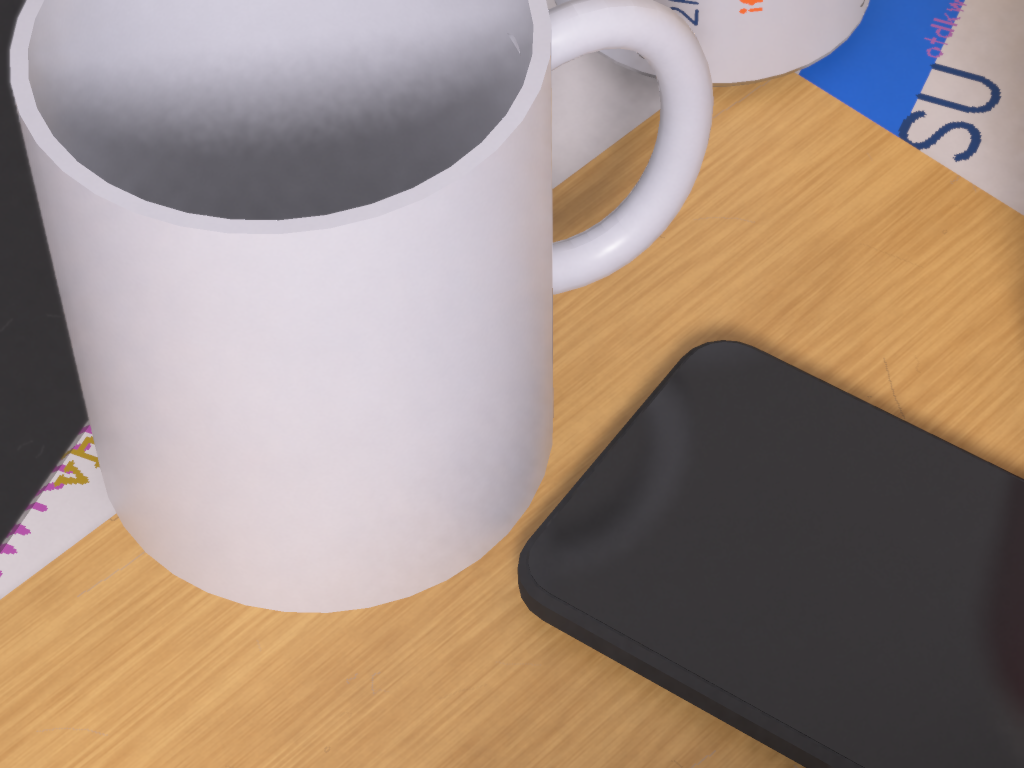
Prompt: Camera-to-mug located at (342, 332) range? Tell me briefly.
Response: The mug located at (342, 332) sits about 41 centimeters away.

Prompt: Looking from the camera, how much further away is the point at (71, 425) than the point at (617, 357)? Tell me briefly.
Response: 115 centimeters more distance.

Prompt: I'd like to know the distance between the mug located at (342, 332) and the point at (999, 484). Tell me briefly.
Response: Best guess: 14 centimeters.

